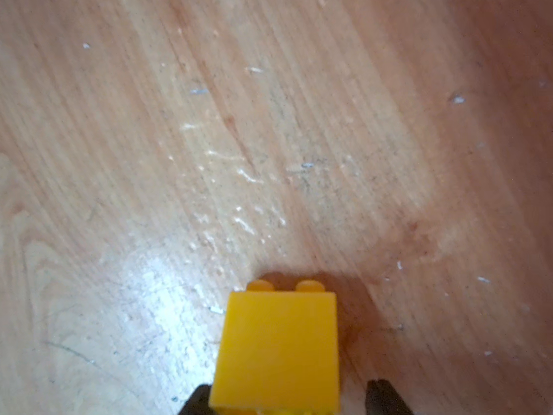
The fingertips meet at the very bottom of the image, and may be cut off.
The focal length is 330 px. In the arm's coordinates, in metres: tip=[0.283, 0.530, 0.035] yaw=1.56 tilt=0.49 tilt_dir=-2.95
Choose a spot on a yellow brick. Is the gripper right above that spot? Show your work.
Yellow brick: pixel (280, 358)
Going straight down, the gripper lands at: (299, 372)
Offset right in the picture ≈ -0.002 m
Offset up in the picture ≈ 0.015 m
Picture right, in the arm's axes = (cos(yaw), sin(yaw)) = (cos(1.56), sin(1.56)) = (0.011, 1.000)
Picture up, in the arm's axes = (-sin(yaw), cos(yaw)) = (-1.000, 0.011)
Move = offset right * picture right + offset up * picture up = -0.002 * (0.011, 1.000) + 0.015 * (-1.000, 0.011) = (-0.015, -0.002) m
New position = tip + move = (0.283, 0.530) + (-0.015, -0.002) = (0.268, 0.528) m
Distance to move = sqrt((-0.015)^2 + (-0.002)^2) = 0.015 m
Lined up (within 0.02 m)? 0.015 < 0.02, so yes
